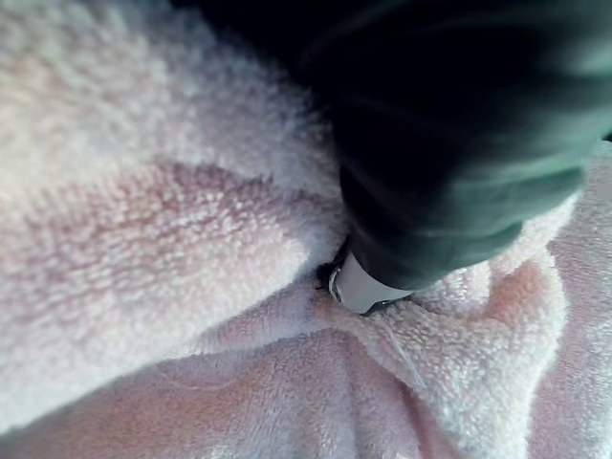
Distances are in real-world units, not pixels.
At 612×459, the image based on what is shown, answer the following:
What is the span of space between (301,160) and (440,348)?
0.204ft

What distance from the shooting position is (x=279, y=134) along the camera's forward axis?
6.6 centimetres

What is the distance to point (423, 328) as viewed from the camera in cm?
8.1

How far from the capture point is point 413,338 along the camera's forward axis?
0.267 feet

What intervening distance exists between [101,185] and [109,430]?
0.277 feet

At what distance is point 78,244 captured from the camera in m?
0.064

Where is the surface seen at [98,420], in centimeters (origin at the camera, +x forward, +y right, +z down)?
(9.4, -7.1, 5.9)

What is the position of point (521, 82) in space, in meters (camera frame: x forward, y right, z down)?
(0.041, 0.029, -0.022)

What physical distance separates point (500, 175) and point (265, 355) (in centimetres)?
8.9

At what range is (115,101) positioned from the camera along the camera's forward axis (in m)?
0.053

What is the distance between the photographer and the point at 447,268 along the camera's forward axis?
0.070 metres

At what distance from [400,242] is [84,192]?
0.069 m

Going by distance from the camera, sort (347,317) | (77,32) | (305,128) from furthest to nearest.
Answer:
(347,317) → (305,128) → (77,32)

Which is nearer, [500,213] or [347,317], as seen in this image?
[500,213]

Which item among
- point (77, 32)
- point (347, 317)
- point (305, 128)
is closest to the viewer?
point (77, 32)

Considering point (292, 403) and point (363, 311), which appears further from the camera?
point (292, 403)

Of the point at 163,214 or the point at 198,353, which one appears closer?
the point at 163,214

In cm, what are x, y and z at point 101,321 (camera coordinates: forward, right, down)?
(7.0, -5.2, 2.0)

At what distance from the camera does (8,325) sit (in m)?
0.061

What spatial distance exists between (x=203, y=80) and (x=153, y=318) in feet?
0.190

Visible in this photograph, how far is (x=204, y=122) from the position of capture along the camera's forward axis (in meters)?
0.060

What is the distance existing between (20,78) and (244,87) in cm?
3.6

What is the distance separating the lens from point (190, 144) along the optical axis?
62mm
